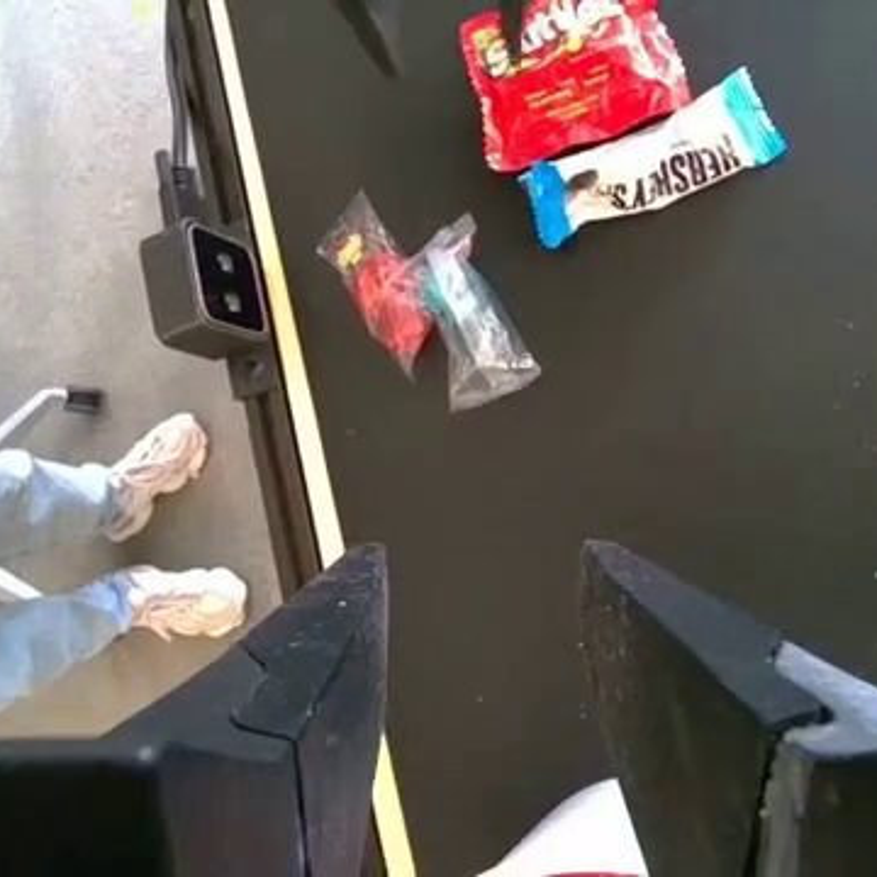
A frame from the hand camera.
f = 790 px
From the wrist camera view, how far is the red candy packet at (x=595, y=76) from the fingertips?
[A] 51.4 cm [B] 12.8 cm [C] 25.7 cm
[C]
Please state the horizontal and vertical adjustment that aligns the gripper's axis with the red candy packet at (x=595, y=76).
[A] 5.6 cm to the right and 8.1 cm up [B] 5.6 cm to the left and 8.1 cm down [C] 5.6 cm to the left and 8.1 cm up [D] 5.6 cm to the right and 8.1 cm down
[A]
